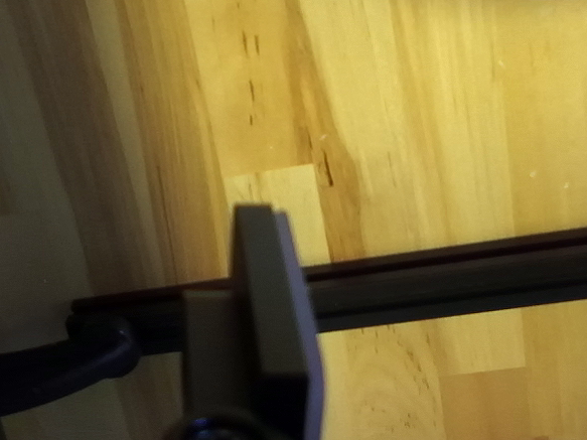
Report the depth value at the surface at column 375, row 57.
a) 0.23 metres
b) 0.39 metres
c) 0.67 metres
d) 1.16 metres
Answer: b
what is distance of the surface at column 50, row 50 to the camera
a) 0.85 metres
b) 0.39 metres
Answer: b
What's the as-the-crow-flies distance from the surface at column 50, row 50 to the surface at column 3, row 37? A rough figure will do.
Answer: 0.02 metres
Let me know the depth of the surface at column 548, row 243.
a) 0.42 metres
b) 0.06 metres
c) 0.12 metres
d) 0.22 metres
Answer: a
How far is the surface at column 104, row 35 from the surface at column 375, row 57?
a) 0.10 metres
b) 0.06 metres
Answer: a
